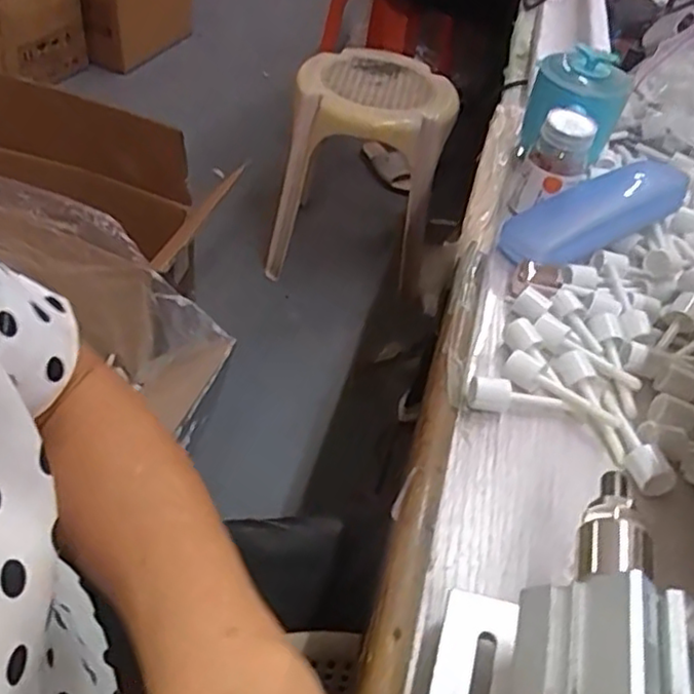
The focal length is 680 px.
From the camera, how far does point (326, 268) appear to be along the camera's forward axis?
1.703 metres

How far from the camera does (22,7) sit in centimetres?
187.3

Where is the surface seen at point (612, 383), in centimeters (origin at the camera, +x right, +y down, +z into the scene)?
(17.2, 2.4, 44.4)

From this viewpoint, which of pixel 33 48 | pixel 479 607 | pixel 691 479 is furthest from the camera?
pixel 33 48

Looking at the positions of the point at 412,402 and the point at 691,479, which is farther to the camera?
the point at 412,402

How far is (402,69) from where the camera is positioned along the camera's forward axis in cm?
148.3

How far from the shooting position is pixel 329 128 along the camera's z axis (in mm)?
1373

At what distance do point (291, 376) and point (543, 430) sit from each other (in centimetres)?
96.6

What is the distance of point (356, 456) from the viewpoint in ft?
4.138

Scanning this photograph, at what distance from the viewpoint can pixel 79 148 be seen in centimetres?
123.5

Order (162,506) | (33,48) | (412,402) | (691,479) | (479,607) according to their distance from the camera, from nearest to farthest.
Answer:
1. (162,506)
2. (479,607)
3. (691,479)
4. (412,402)
5. (33,48)

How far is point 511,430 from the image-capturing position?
0.412m

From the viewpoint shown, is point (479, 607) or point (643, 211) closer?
point (479, 607)

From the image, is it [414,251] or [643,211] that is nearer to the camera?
[643,211]

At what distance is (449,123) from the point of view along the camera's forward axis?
1.438 meters

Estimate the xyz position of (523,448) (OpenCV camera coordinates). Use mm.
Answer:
(104, 60, 404)

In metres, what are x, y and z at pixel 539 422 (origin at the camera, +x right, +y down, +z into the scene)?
(0.117, 0.046, 0.417)

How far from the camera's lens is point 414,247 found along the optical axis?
161.8 centimetres

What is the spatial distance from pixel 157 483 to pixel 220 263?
1.308 metres

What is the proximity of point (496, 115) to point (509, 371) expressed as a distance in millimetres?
363

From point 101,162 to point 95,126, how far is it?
0.065 m

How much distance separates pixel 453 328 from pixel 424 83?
1.157 meters

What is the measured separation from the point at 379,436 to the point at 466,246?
0.792m
